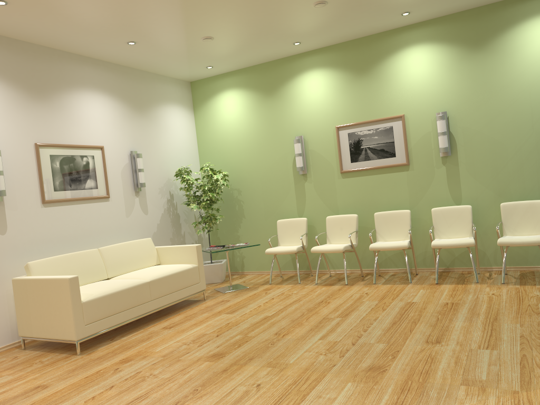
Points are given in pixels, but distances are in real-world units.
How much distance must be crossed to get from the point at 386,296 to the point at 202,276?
237cm

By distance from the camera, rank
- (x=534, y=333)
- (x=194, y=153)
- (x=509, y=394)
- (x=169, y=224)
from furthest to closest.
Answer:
(x=194, y=153), (x=169, y=224), (x=534, y=333), (x=509, y=394)

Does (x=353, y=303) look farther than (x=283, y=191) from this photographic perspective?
No

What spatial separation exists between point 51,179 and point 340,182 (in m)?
3.87

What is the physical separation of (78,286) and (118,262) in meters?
1.31

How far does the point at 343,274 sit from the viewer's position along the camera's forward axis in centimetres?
687

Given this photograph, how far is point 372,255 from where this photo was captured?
6.76m

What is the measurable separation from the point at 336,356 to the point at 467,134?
3.77 m

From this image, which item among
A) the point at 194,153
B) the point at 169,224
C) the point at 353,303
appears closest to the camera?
the point at 353,303

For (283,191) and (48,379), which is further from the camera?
(283,191)

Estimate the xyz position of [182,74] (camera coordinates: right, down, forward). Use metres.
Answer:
(-1.40, -2.05, 7.48)

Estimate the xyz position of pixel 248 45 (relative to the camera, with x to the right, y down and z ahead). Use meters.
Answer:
(-0.29, -2.15, 6.38)

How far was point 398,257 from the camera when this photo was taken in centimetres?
658

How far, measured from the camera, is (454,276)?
597 centimetres

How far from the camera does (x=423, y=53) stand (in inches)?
245

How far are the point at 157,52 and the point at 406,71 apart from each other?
133 inches

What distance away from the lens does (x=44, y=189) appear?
5403 millimetres

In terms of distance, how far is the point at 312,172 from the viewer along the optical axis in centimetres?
710

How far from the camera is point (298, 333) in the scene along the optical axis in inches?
170

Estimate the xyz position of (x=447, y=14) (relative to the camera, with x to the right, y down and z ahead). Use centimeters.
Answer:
(230, -243, 604)

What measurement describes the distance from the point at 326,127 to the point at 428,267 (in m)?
2.46

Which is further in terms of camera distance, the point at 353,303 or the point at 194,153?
the point at 194,153

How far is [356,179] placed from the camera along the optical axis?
267 inches
